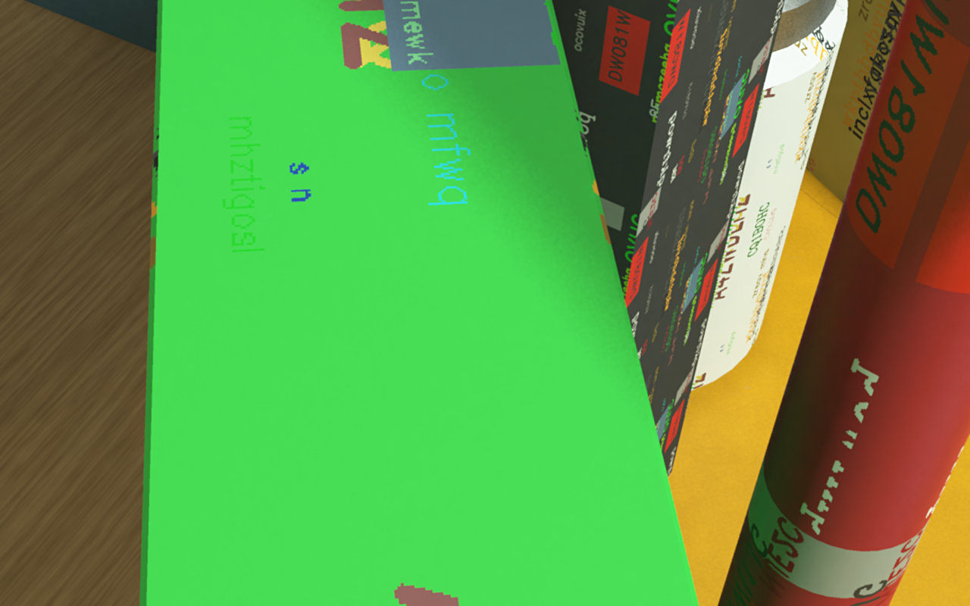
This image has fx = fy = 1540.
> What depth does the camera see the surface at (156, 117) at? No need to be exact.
21cm.
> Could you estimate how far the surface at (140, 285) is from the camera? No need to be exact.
161cm.
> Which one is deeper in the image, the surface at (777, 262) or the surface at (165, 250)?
The surface at (777, 262).
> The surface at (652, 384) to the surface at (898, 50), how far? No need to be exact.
18cm.
